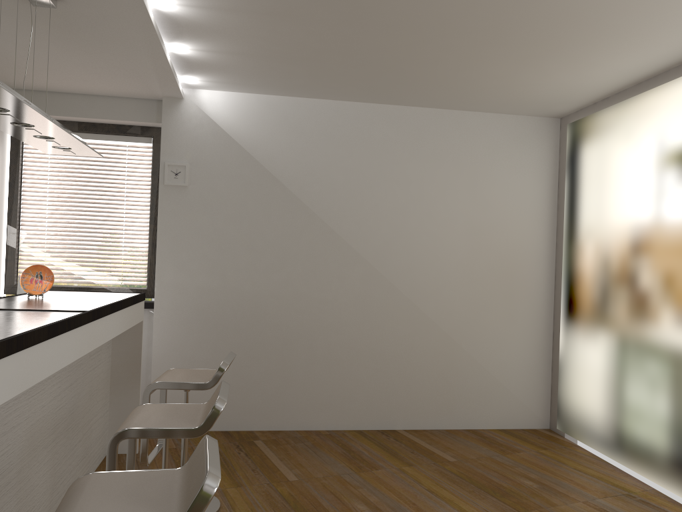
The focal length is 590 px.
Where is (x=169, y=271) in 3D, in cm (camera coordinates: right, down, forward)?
(-137, 12, 473)

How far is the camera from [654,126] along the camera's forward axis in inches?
157

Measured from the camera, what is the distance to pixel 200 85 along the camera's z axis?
4.66m

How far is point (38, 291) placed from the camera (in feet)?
11.3

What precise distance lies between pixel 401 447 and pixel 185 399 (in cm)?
195

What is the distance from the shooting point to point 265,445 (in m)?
4.47

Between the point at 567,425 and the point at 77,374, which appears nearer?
the point at 77,374

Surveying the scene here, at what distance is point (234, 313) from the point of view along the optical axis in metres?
4.81

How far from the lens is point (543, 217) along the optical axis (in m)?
5.22

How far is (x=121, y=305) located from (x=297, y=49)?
6.29 feet

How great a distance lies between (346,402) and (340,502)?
1502 mm

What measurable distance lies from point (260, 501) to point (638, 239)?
304cm

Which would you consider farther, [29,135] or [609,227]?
[609,227]

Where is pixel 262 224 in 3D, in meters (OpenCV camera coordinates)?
(-0.65, -0.26, 4.84)

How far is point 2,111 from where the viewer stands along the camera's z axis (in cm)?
250

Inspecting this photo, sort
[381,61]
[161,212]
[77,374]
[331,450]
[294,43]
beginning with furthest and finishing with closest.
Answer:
[161,212]
[331,450]
[381,61]
[294,43]
[77,374]

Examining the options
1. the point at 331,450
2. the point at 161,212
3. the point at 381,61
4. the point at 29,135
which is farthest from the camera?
the point at 161,212

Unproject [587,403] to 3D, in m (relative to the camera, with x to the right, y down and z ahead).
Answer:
(1.93, 1.15, 4.64)

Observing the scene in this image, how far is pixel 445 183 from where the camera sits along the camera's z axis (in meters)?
5.09

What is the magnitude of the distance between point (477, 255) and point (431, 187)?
714 mm

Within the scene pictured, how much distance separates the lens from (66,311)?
8.93ft

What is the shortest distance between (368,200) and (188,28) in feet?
6.78

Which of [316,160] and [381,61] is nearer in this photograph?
[381,61]
